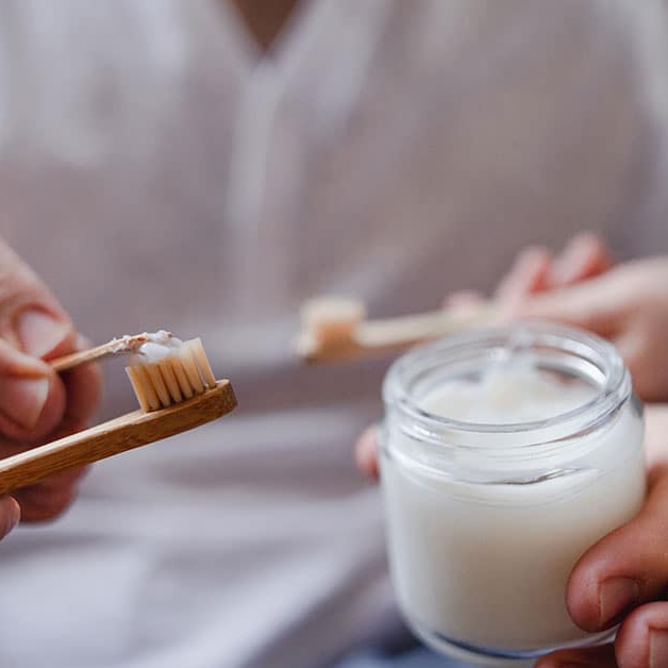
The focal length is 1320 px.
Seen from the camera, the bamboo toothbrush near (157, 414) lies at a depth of 28.9cm.
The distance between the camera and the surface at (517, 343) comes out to 36.9cm.
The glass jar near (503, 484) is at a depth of 31.6cm.
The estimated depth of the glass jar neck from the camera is 32.2cm.
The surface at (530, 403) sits 34.7cm from the camera.
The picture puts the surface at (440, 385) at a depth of 36.1cm.
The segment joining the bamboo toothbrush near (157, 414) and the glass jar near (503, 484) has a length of 8.7cm.
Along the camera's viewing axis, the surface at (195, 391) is 29.3cm out.
